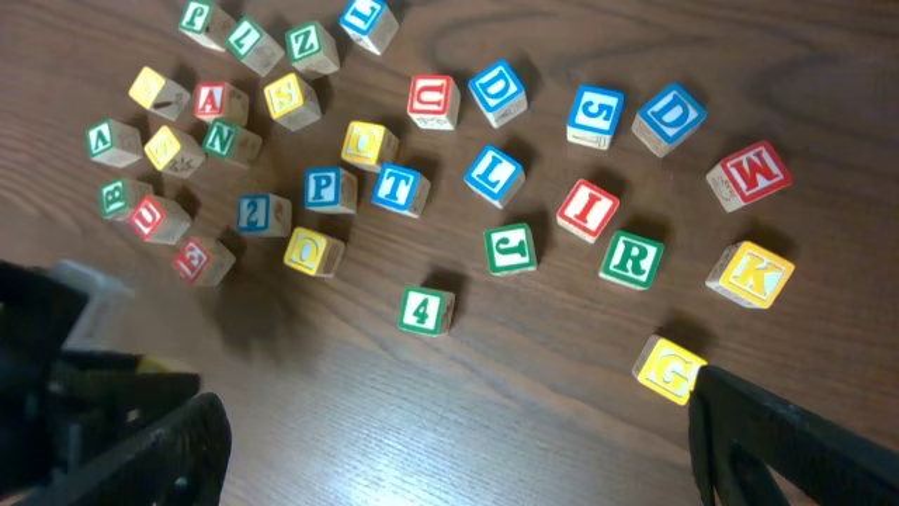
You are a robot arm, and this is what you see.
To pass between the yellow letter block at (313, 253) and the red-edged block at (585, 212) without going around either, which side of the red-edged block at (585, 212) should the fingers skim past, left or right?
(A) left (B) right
(A) left
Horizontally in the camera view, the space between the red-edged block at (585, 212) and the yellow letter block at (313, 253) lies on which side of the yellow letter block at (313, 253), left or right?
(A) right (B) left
(A) right
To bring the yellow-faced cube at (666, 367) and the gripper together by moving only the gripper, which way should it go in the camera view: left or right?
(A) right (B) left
(A) right
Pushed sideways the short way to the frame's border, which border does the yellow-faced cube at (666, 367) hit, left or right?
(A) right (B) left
(A) right
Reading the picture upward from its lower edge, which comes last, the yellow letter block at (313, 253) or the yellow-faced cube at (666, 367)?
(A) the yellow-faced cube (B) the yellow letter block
(B) the yellow letter block
